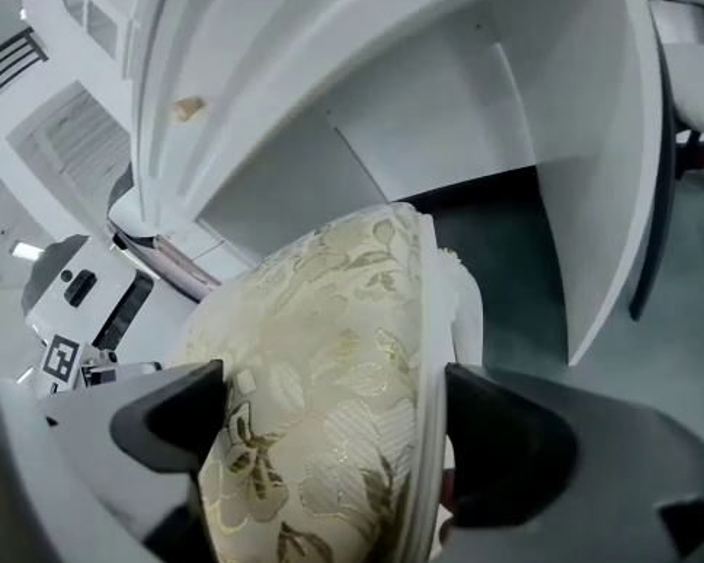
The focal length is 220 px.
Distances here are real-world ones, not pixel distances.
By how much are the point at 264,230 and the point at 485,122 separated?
71.9 cm

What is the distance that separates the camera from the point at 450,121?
0.558 m

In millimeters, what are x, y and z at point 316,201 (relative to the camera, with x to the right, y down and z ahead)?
(-104, -238, 617)

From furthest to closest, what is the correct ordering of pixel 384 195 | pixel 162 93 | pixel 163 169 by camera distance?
pixel 384 195 > pixel 163 169 > pixel 162 93

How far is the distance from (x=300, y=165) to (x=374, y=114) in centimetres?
31.5

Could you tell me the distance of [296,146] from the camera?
556 millimetres

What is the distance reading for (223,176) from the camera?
0.218 m

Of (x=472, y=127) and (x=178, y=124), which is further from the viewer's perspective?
(x=472, y=127)

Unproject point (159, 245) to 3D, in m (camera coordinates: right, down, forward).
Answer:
(-0.705, -0.122, 0.624)

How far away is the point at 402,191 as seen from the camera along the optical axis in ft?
2.822

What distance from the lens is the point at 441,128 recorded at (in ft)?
1.933

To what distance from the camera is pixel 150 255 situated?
89.6 centimetres

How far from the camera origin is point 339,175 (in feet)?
2.300

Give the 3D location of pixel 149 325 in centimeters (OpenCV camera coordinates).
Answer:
(-88.4, 21.5, 73.4)

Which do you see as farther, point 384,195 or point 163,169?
point 384,195

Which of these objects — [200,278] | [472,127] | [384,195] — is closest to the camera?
[472,127]

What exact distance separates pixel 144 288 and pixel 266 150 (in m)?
0.877

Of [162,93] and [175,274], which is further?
[175,274]

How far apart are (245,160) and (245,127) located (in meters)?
0.043

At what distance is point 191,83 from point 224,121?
1.90 inches

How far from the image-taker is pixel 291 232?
0.548 meters

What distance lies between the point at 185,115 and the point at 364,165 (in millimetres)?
773

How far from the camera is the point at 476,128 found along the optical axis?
1.804 feet
